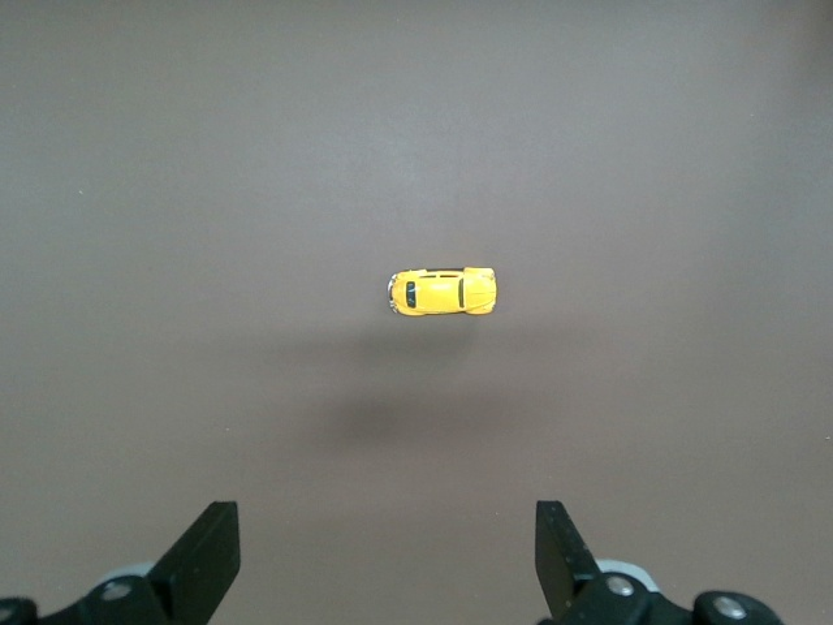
Width of the yellow beetle car please. Measure in millimeters. No need to be exact. Format: JSON
Answer:
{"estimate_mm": 44}
Estimate how far from the lens the yellow beetle car is. Measure in millimeters. No need to be exact. Format: JSON
Answer:
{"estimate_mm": 494}
What's your best estimate of how long the yellow beetle car is in millimeters? No need to be exact. Format: JSON
Answer:
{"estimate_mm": 108}
